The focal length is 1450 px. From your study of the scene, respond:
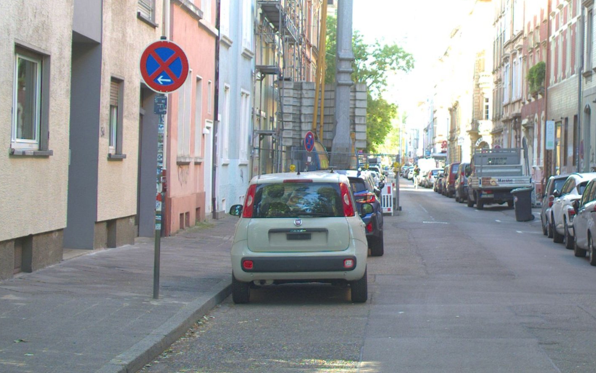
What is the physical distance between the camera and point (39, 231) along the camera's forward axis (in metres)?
18.3

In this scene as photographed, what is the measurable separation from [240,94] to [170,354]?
29.1 m

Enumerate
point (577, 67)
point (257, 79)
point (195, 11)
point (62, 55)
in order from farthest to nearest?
point (577, 67) > point (257, 79) > point (195, 11) > point (62, 55)

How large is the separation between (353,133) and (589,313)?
3339 cm

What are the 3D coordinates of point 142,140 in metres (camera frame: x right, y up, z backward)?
(-2.74, 0.81, -25.63)

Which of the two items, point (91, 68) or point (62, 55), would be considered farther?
point (91, 68)

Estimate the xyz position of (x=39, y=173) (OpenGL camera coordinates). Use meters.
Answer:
(-3.21, 0.16, -18.09)

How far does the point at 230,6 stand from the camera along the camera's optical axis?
123 feet

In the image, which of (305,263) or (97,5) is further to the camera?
(97,5)

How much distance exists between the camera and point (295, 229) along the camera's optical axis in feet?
55.0

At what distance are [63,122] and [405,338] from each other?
24.6ft

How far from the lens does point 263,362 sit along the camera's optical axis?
11.8 m

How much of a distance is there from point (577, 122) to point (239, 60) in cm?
2448

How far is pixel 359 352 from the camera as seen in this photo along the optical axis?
41.2ft

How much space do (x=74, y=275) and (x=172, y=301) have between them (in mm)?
2909

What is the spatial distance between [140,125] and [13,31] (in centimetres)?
869

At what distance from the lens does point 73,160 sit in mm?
20012

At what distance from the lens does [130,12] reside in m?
24.0

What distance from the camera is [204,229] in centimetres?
3056

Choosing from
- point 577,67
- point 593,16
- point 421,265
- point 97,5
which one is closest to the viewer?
point 97,5

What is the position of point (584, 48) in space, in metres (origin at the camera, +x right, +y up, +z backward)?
(12.02, 5.73, -60.34)

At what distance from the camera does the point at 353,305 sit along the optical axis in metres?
16.7

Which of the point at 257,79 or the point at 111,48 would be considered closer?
the point at 111,48
